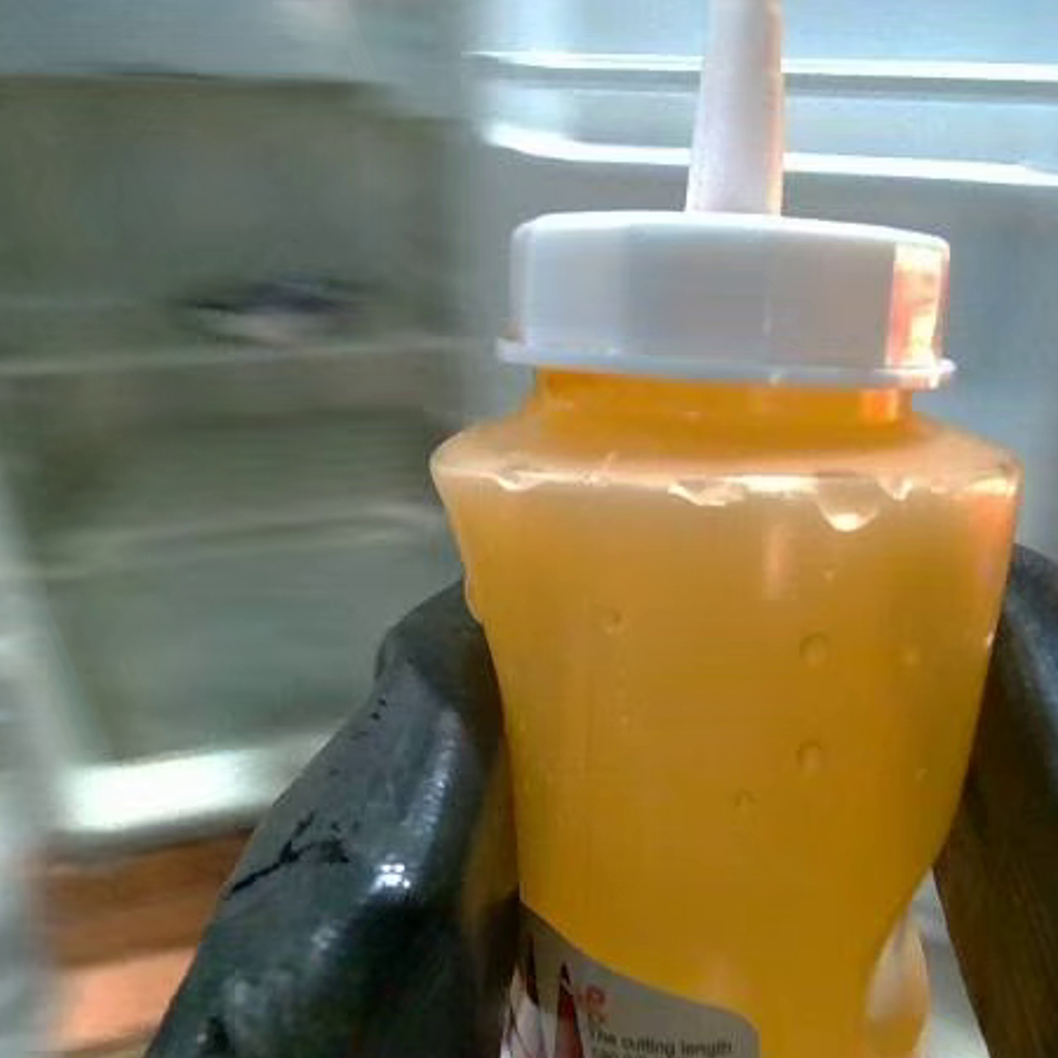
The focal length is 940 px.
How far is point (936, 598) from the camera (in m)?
0.065
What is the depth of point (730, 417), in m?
0.067
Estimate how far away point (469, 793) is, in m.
0.063
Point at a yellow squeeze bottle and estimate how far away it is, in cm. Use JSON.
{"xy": [734, 560], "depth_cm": 6.1}
